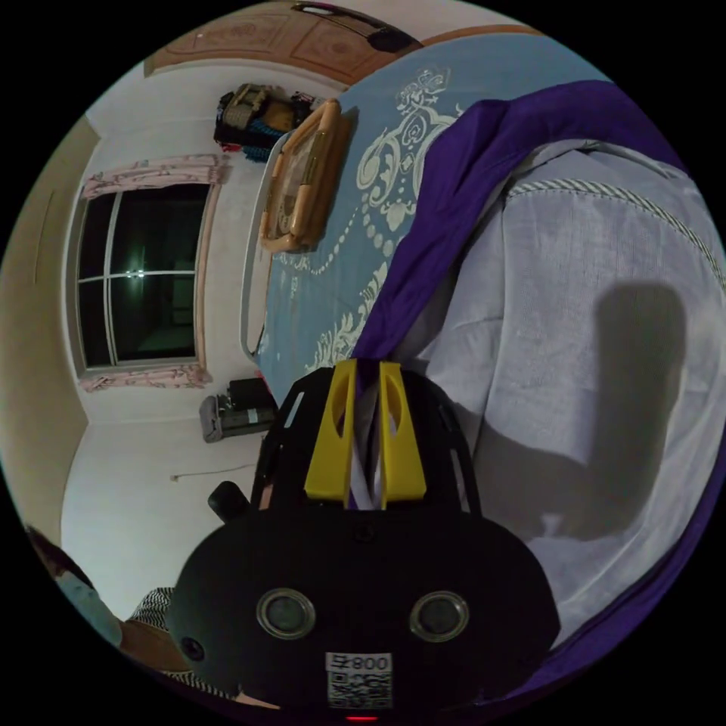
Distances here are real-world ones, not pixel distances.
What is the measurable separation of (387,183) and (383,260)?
110mm

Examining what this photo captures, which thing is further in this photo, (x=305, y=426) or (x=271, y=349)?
(x=271, y=349)

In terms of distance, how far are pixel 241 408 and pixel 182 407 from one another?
93.9 cm

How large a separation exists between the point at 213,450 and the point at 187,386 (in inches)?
35.45

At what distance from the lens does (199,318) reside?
199.5 cm

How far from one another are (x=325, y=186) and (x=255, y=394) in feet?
8.559

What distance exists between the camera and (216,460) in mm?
1868

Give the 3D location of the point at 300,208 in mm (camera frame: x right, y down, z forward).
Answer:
(-111, -280, 295)

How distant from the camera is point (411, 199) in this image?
18.5 centimetres

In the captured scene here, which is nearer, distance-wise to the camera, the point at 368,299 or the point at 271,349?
the point at 368,299

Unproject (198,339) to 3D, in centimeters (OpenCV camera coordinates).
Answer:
(-201.4, -36.6, 207.5)

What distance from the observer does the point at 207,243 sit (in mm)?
1705

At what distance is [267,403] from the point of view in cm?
256.6

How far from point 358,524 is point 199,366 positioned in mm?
3000

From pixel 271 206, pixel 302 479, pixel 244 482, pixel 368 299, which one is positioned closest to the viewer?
pixel 302 479

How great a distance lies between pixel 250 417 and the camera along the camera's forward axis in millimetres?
2396

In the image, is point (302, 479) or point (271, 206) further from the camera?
point (271, 206)

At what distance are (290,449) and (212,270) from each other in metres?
2.733

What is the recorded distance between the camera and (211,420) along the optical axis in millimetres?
2128

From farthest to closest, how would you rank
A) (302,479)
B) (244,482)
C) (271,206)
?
(244,482) → (271,206) → (302,479)

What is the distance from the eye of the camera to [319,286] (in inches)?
14.45

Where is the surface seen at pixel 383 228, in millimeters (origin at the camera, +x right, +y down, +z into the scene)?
(24, -173, 225)

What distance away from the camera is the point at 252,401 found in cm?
242.1
